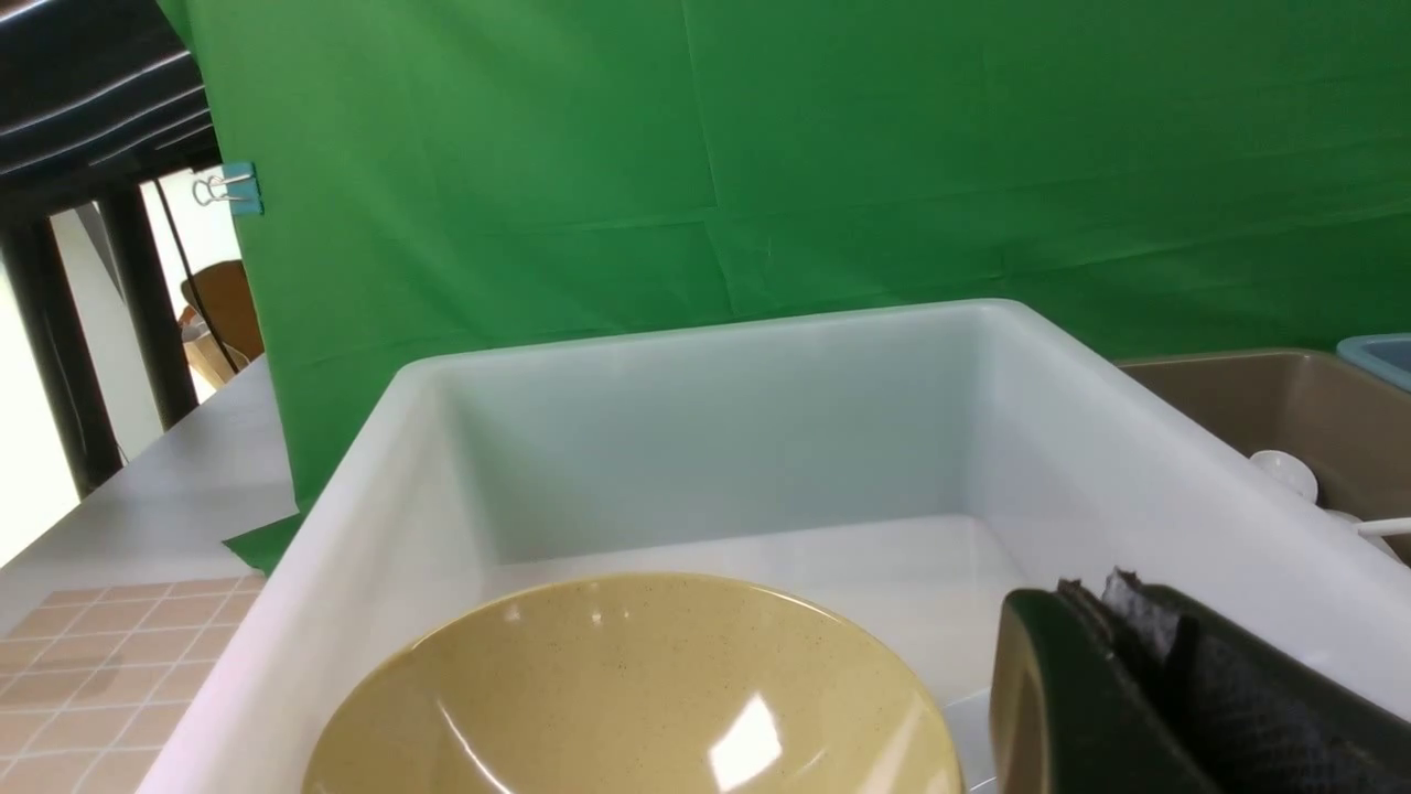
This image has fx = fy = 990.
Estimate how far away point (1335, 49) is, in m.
0.63
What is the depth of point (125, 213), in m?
1.21
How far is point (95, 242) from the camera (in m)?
1.23
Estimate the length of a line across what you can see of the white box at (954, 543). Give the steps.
True span: about 40.7 cm
Endpoints: (288, 550), (1363, 539)
Apparent span = sqrt((1363 - 288)^2 + (550 - 539)^2) = 1075 px
